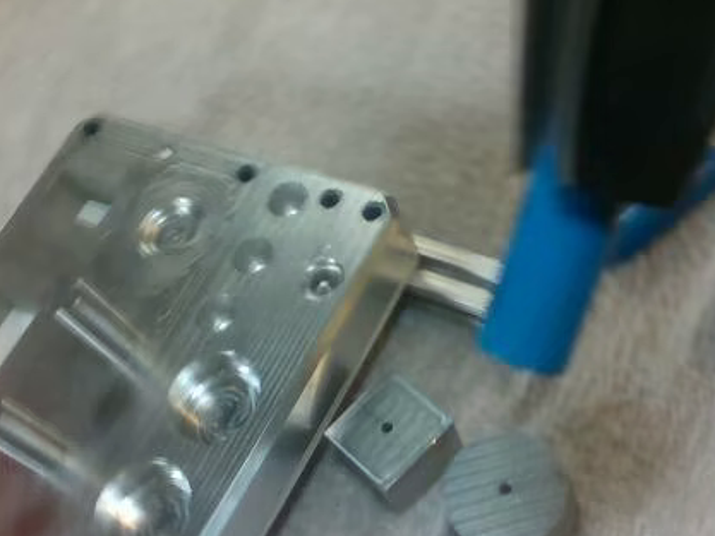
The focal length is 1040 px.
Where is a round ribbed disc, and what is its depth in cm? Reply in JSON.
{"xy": [511, 507], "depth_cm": 39.8}
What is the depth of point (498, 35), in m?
0.544
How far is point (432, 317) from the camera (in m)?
0.479
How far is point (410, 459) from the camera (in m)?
0.417
